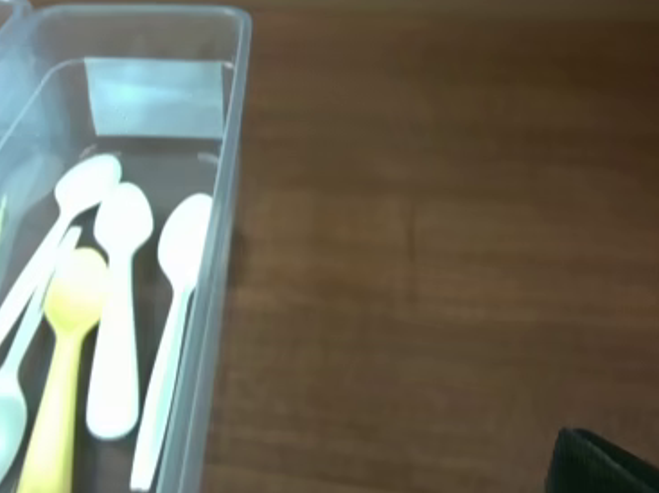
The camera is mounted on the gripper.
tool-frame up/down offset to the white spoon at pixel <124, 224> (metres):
down by 0.061
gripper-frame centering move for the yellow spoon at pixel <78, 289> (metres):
left by 0.099 and down by 0.078
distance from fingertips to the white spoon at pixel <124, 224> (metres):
0.259
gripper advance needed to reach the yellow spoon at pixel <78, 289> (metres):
0.192
